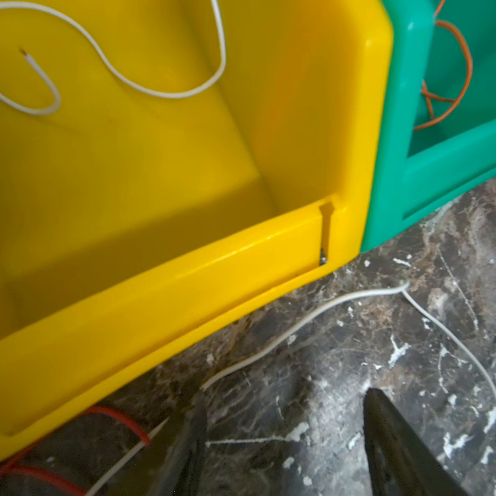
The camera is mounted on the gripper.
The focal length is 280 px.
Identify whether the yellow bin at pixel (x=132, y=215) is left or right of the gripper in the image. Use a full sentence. The side of the gripper that the yellow bin at pixel (x=132, y=215) is on is the left.
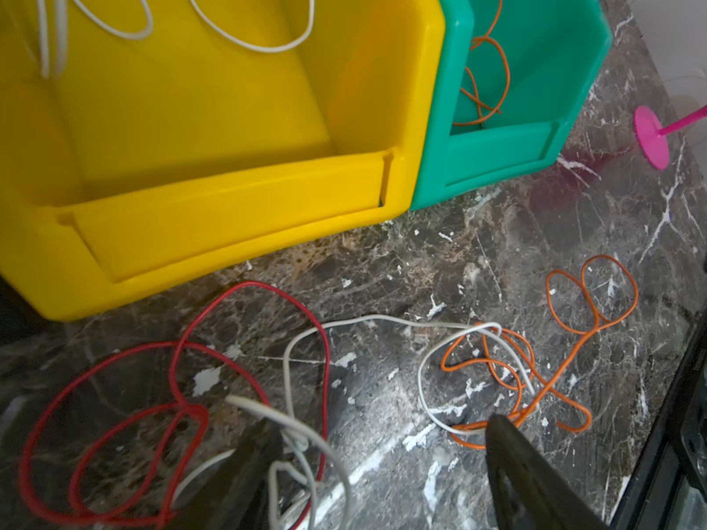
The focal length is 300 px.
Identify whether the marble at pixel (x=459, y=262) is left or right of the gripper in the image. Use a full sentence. The side of the gripper that the marble at pixel (x=459, y=262) is on is the right.
